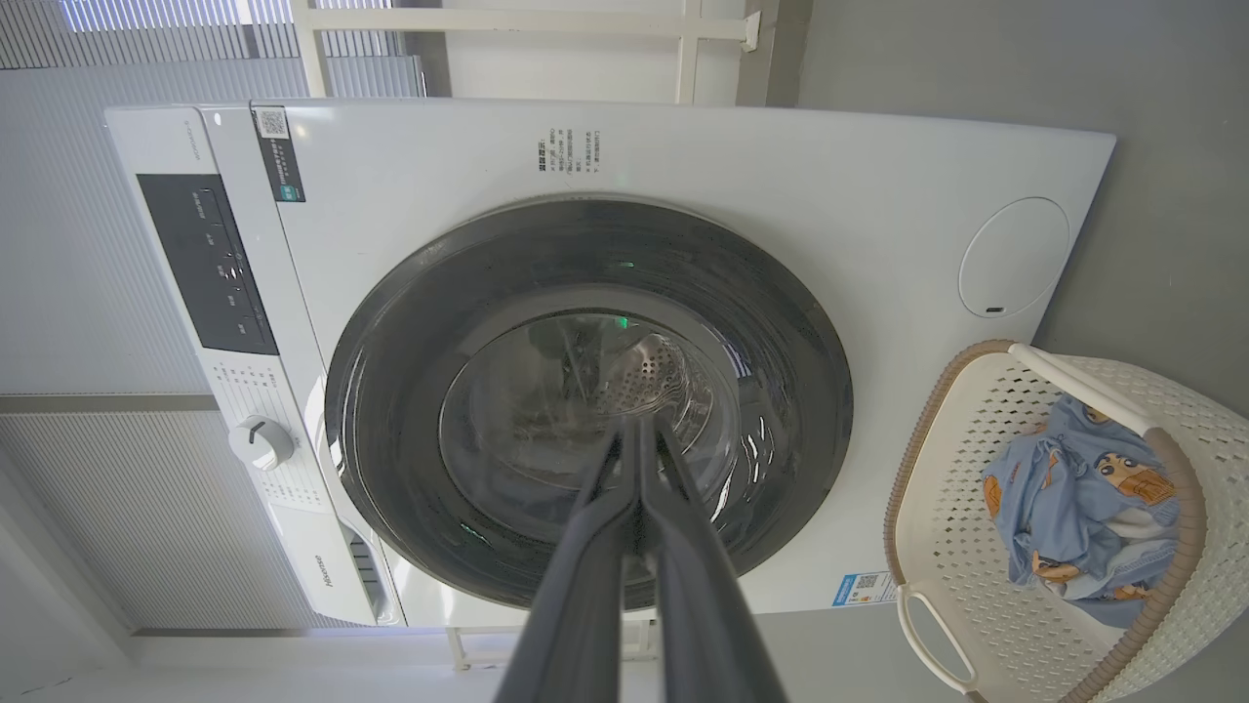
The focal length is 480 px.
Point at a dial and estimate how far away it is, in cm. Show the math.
Location: (261, 445)
Endpoints: (245, 421), (276, 465)
Apparent size = √((276 − 245)² + (465 − 421)²) = 54 px
Physical size ≈ 5.1 cm
Distance from the camera = focal length × physical size / apparent size = 480 × 5.1 / 54 = 45.3 cm
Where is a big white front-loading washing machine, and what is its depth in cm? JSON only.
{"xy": [474, 274], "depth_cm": 34.4}
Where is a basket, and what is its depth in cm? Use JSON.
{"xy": [1042, 655], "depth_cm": 39.7}
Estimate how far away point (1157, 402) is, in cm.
29.8
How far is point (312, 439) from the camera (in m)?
0.456
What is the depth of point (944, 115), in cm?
56.0
